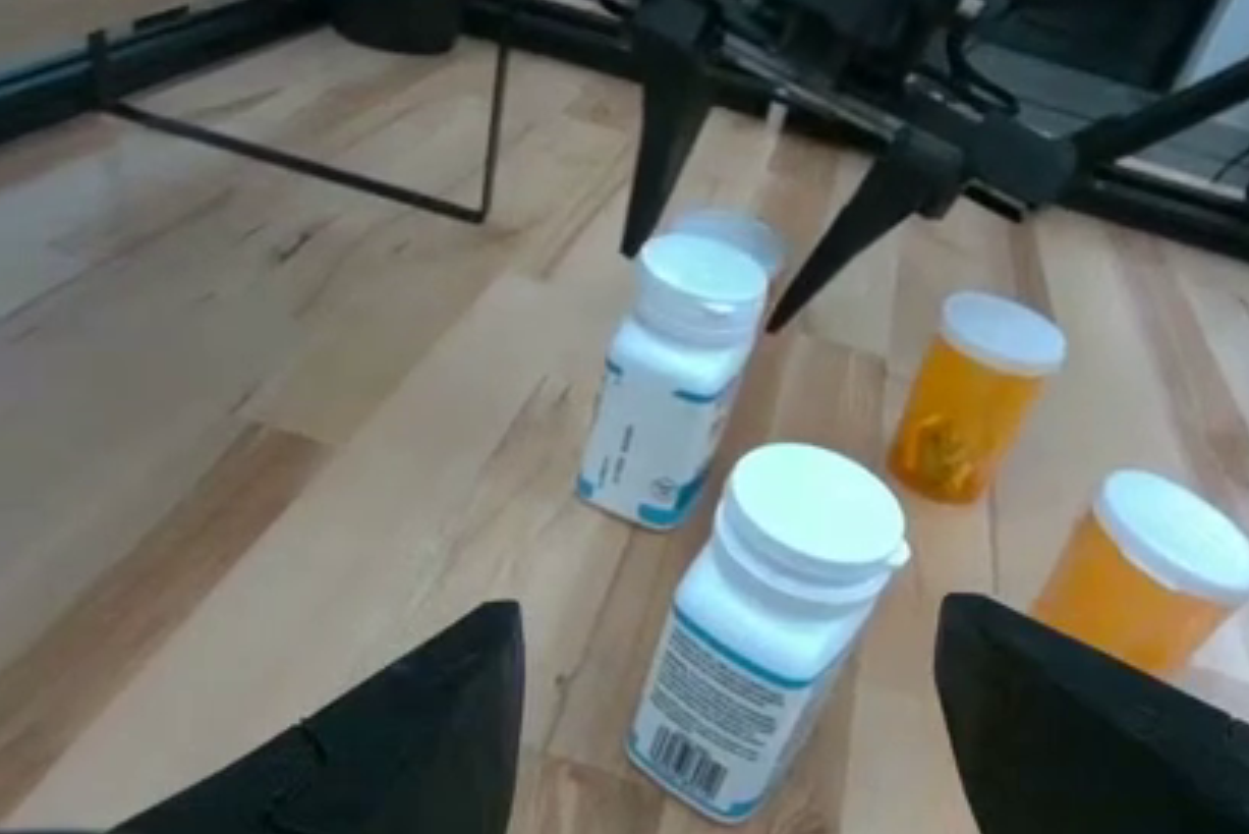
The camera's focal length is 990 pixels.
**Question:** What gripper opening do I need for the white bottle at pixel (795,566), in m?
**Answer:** 0.038 m.

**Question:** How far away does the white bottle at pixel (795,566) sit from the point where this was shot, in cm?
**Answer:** 20.0 cm.

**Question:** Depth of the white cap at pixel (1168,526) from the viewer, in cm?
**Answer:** 25.9 cm.

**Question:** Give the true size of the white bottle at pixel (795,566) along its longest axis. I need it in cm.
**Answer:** 9.1 cm.

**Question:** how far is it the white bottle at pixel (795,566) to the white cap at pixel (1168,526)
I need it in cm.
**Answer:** 12.3 cm.

